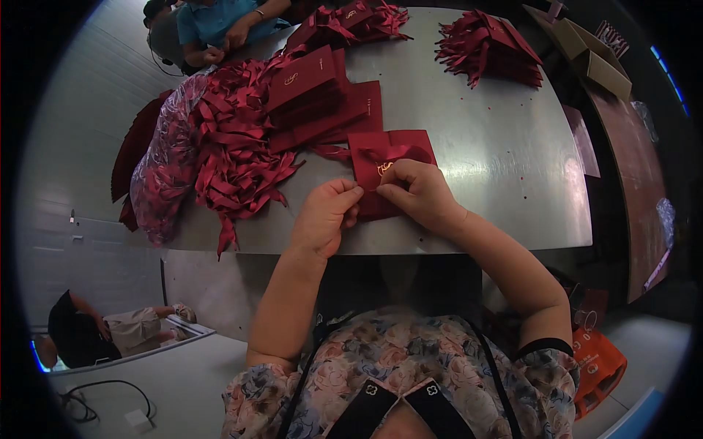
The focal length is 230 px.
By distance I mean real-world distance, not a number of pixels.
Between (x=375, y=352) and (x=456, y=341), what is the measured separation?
0.122 meters

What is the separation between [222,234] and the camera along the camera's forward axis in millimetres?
400

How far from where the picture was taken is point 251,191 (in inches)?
15.12

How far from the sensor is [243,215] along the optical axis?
0.378m

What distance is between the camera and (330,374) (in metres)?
0.232

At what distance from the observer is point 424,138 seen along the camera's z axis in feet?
1.138

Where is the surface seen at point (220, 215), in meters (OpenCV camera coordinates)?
(-0.286, -0.036, 0.396)

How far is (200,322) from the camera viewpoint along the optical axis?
1.416m

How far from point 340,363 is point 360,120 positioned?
382 mm

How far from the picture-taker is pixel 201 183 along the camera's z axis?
1.216ft

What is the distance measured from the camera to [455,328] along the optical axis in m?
0.313

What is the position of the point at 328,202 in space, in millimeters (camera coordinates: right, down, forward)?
(-40, -38, 276)

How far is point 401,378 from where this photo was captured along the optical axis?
9.46 inches

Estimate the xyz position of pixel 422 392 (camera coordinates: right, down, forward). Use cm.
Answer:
(7.0, 18.1, 20.0)
